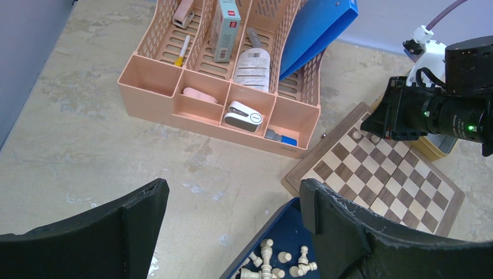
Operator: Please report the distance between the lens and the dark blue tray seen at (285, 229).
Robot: about 0.413m
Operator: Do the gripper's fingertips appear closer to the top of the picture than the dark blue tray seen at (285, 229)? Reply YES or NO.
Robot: YES
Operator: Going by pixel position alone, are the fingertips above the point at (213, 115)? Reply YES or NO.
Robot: NO
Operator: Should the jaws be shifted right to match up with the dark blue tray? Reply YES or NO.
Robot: YES
